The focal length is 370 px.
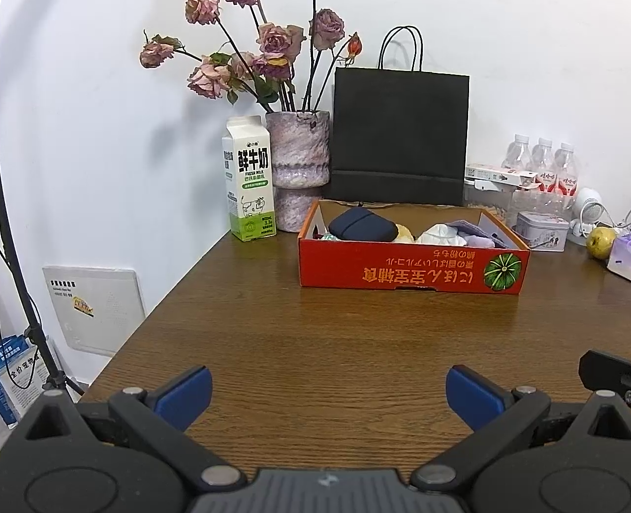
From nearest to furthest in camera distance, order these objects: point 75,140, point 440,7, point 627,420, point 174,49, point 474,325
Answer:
point 627,420 < point 474,325 < point 174,49 < point 440,7 < point 75,140

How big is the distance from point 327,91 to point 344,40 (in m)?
0.124

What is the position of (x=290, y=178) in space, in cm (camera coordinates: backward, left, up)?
(-69.2, 4.9, 15.0)

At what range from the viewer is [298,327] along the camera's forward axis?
16.81 inches

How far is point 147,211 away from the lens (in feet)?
2.958

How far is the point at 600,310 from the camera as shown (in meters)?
0.432

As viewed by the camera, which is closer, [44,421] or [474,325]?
[44,421]

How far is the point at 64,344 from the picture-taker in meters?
1.147

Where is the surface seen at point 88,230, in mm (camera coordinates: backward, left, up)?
(-948, 681, 87)

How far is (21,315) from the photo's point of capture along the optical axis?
111.6 cm

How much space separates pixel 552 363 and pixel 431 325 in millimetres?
156

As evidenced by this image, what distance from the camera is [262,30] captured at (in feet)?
1.694

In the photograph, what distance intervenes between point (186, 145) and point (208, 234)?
234 mm

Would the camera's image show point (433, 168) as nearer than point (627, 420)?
No

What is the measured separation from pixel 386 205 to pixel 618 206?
661 mm

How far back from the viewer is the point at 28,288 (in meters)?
1.063

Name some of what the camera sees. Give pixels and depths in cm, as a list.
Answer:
- navy pouch (360, 224): 55.4 cm
- red box (412, 264): 48.7 cm
- tabletop (356, 343): 39.6 cm

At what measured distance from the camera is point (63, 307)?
41.89 inches
